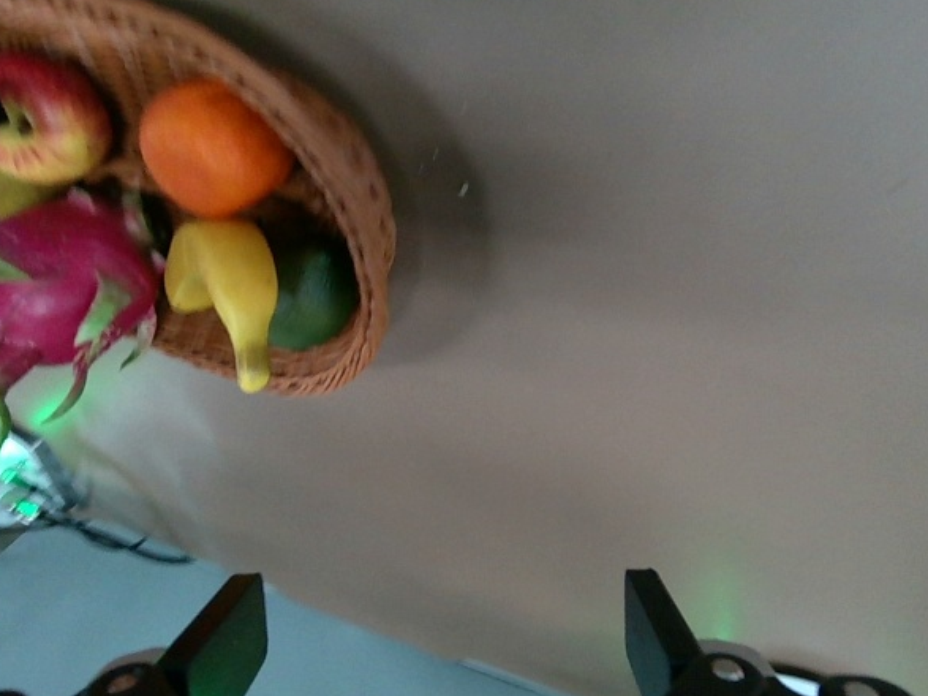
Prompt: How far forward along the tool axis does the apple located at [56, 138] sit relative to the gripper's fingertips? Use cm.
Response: 22 cm

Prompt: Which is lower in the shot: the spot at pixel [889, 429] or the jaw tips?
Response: the jaw tips

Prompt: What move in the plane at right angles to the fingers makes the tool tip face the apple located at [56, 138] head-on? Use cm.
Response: 25 cm left, 17 cm up

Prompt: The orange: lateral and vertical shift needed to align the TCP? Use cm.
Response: 12 cm left, 14 cm up

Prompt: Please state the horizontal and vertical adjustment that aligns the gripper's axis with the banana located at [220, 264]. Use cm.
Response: 13 cm left, 9 cm up

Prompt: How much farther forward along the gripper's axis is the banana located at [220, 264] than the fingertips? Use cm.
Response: 17 cm

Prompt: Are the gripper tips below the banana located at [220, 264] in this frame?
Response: yes

